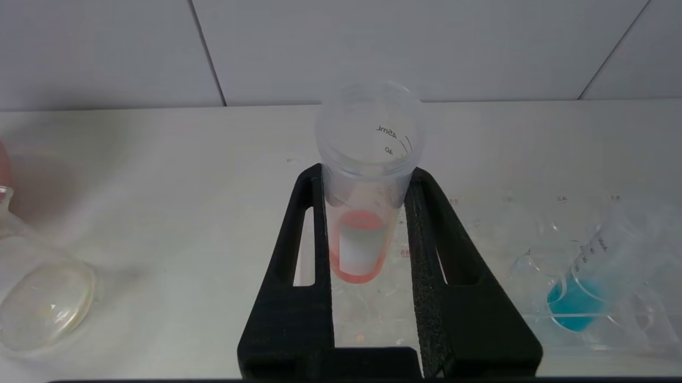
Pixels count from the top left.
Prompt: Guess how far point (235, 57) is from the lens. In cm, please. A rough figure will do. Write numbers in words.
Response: Thirty-five centimetres

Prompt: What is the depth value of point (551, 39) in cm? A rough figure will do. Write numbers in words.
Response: Thirty-five centimetres

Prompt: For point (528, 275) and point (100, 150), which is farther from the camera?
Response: Point (100, 150)

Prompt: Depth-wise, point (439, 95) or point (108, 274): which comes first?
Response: Point (108, 274)

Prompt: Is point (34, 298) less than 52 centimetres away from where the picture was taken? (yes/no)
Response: Yes

